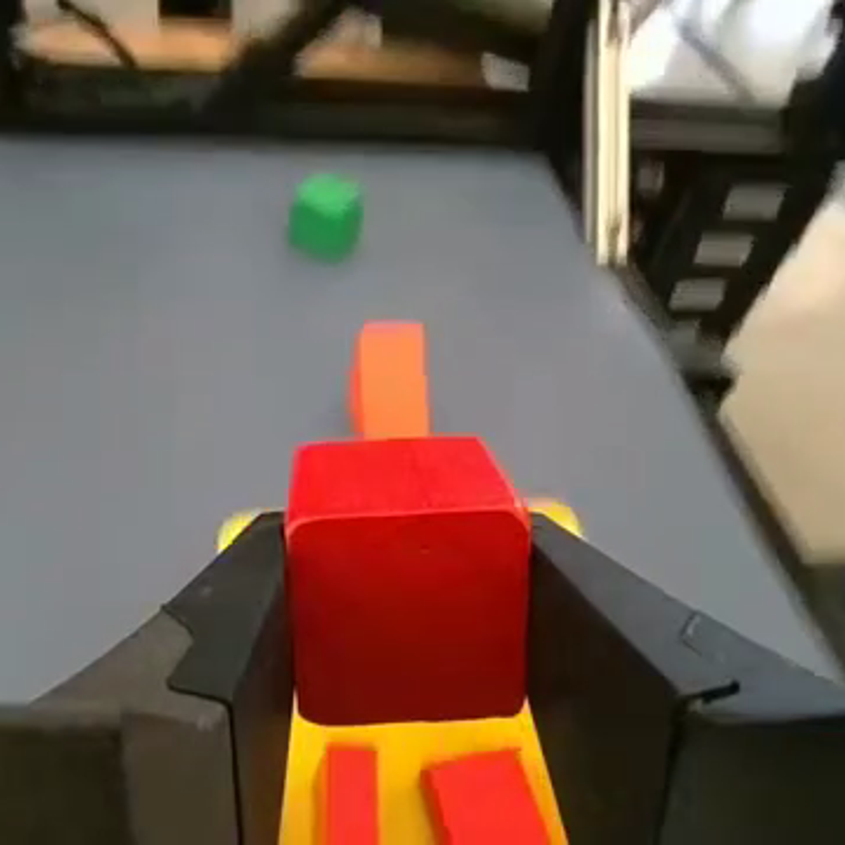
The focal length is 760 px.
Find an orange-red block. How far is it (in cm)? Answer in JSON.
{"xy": [386, 379], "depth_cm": 32.0}
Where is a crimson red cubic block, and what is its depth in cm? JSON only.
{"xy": [350, 761], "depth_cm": 21.9}
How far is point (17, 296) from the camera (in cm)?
36.9
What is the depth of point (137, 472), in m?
0.311
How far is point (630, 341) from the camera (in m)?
0.400
